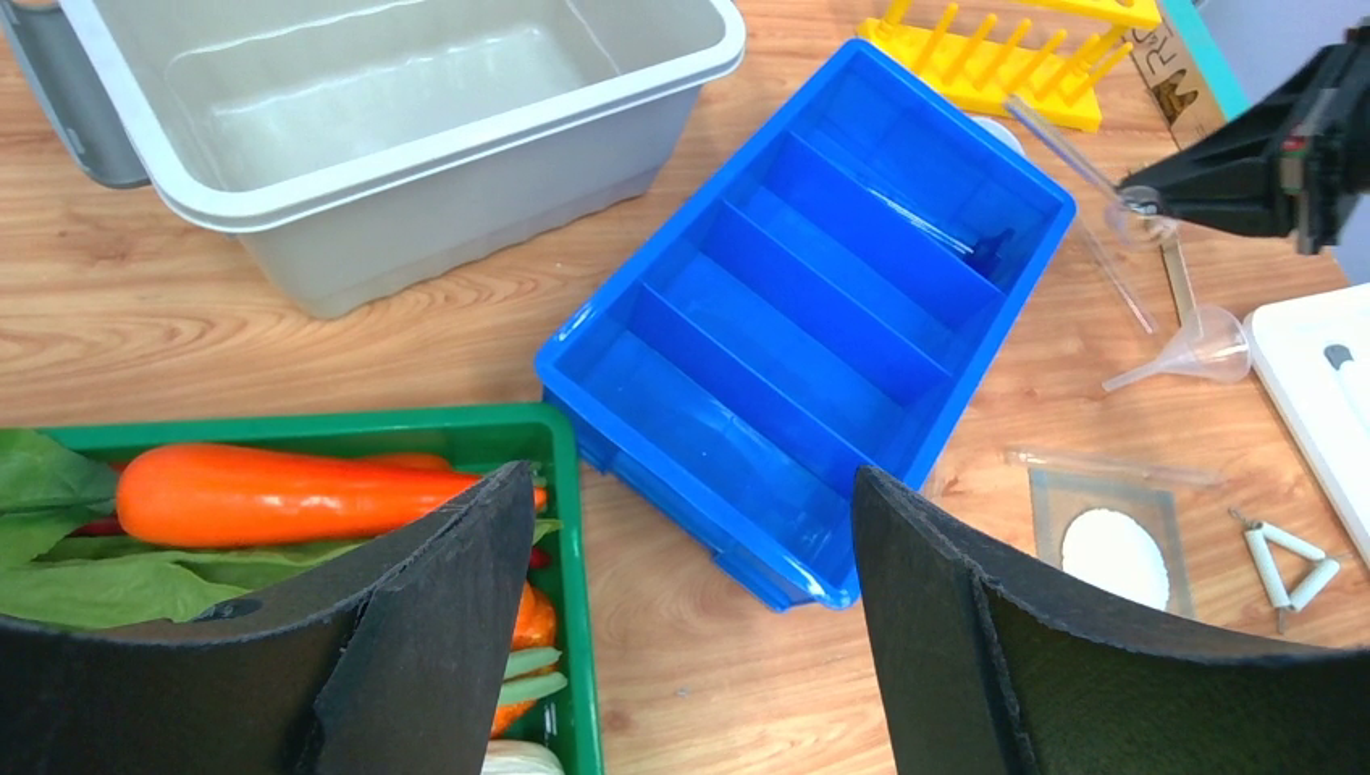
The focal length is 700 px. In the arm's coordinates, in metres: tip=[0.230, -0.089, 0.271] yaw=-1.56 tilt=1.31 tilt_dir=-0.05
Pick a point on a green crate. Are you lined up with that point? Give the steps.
Green crate: at (323, 427)
Going straight down, the gripper lands at: (596, 597)
Gap right in the picture ≈ -0.135 m
Gap up in the picture ≈ 0.072 m
Picture right, in the arm's axes = (cos(yaw), sin(yaw)) = (cos(-1.56), sin(-1.56)) = (0.011, -1.000)
Picture up, in the arm's axes = (-sin(yaw), cos(yaw)) = (1.000, 0.011)
Move = gap right * picture right + gap up * picture up = -0.135 * (0.011, -1.000) + 0.072 * (1.000, 0.011) = (0.071, 0.136) m
Target = tip + move = (0.230, -0.089) + (0.071, 0.136) = (0.301, 0.047) m
Distance to move = sqrt(0.071^2 + 0.136^2) = 0.153 m
Lined up (within 0.02 m)? 0.153 >= 0.02, so no
